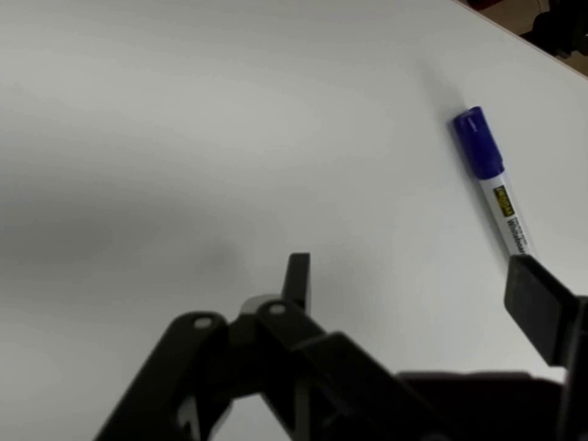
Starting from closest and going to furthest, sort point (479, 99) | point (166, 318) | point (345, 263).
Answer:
point (166, 318)
point (345, 263)
point (479, 99)

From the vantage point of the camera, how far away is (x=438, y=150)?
24.1cm

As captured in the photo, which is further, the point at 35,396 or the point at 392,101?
the point at 392,101

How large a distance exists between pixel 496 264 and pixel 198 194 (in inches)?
7.08

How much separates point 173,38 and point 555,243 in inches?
9.97

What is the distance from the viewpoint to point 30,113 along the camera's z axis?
17.6 cm

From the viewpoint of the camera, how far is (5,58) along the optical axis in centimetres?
17.2

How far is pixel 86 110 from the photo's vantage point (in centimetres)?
18.2

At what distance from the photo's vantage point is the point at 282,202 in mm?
213

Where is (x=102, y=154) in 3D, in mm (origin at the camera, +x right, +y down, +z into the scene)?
(-75, -26, 185)

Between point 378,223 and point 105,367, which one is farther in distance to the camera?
point 378,223

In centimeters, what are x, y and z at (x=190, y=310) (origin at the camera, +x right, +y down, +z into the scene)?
(-4.5, 4.0, 20.2)

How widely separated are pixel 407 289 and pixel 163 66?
0.532 feet

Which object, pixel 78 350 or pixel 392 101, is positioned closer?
pixel 78 350

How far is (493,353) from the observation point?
0.27 metres

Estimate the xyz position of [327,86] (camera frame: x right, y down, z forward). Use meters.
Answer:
(0.016, -0.065, 0.215)

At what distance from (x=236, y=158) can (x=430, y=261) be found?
0.396 feet

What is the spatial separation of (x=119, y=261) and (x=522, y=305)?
15.6 centimetres

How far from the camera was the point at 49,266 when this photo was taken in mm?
182

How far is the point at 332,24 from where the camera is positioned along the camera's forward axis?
0.21m

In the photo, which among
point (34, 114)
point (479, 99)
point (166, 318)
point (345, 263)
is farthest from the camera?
point (479, 99)

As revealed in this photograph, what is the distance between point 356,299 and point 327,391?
14.9cm

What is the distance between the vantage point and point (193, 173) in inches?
7.79
